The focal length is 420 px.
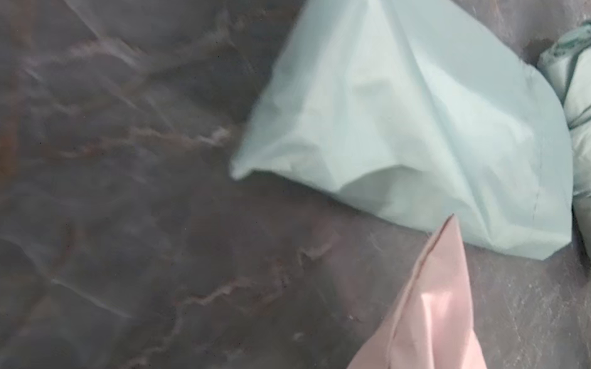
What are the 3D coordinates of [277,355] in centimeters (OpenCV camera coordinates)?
(-0.4, 4.6, 12.3)

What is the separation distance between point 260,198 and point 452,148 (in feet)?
0.195

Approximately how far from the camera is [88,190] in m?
0.104

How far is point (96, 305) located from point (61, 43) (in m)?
0.052

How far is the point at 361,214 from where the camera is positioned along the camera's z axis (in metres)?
0.142

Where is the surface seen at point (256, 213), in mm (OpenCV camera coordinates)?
(-9, 8, 123)

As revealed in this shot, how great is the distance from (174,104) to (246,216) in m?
0.032

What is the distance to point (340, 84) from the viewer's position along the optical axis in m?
0.093

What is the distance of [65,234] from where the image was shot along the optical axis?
0.332 ft

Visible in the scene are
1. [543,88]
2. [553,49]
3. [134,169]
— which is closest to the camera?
[134,169]

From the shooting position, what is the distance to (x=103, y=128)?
10.6 cm

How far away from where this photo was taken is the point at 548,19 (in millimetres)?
225

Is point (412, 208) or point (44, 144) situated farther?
point (412, 208)

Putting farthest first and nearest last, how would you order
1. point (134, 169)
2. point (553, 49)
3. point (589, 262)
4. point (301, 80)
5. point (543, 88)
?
point (589, 262), point (553, 49), point (543, 88), point (134, 169), point (301, 80)

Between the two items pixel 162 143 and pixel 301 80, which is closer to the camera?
pixel 301 80

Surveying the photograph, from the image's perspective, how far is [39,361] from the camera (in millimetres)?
97

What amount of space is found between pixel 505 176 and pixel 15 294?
5.73 inches

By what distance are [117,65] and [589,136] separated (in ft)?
0.687

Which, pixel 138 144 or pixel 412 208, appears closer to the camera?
pixel 138 144

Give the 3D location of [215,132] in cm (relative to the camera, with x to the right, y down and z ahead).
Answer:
(-1.9, -1.2, 11.9)

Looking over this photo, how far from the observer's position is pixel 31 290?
0.321 ft

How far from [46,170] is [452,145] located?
0.102 meters

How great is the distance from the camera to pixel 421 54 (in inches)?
4.74
